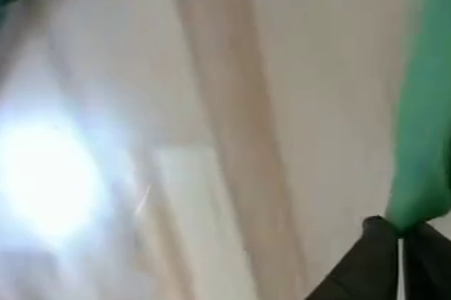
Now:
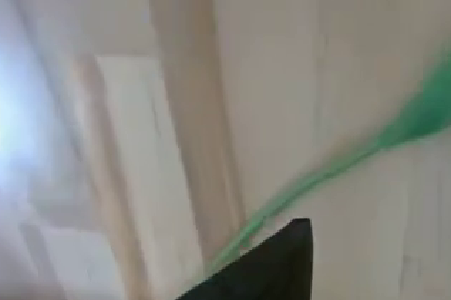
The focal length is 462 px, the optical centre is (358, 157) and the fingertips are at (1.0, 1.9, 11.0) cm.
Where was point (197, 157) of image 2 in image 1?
[261, 247]
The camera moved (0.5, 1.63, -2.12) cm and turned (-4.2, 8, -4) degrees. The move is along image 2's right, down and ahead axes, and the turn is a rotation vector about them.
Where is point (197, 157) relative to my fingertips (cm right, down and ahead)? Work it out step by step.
Match in image 1: (261, 247)
Lens distortion: small
With the camera's turn undone = (261, 247) rotated by (4.2, -8, 4) degrees = (188, 206)
Disparity in y = 206 - 157 = 49 px
Pixels from centre = 206 - 157 = 49 px
Depth = (focal length * move down - pixels from centre * move ahead) / disparity = (462 * 1.63 - 49 * (-2.12)) / 49 = (753.06 - (-103.88)) / 49 = 856.94 / 49 = 17.5 cm
Right of the camera = (x - centre x) * depth / focal length = (197 - 358) * 17.5 / 462 = -6.1 cm
Down from the camera = (y - centre y) * depth / focal length = (157 - 157) * 17.5 / 462 = 0.0 cm
From the fingertips = (right, down, depth) - fingertips = (-6.1, 0.0, 17.5) - (1.0, 1.9, 11.0) = (-7.1, -1.9, 6.5) cm
Is that point where the fingertips would close? no
